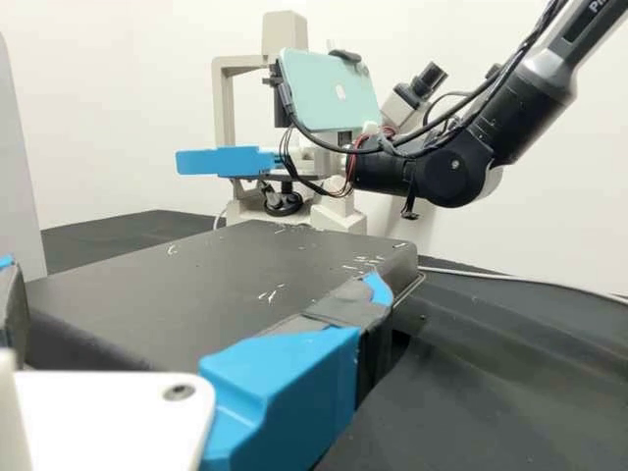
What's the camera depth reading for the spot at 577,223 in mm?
678

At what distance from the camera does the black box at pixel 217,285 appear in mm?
385

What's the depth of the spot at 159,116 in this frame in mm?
1187

